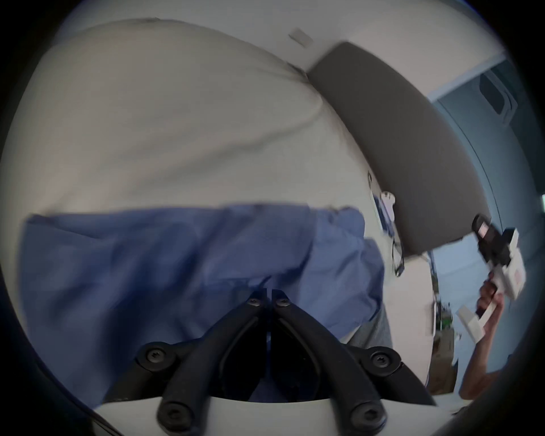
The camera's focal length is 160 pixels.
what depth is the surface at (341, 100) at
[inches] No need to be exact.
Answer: Somewhere near 30 inches.
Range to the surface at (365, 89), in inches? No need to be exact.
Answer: The surface at (365, 89) sits about 25 inches away.
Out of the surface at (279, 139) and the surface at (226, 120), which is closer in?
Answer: Looks like the surface at (226, 120).
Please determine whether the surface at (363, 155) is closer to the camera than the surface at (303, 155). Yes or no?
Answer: no
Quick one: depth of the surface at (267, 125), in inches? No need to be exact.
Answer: Roughly 10 inches from the viewpoint.
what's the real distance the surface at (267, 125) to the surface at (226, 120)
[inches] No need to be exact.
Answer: Somewhere around 3 inches.
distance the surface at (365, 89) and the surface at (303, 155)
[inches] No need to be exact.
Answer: 33 inches or so.
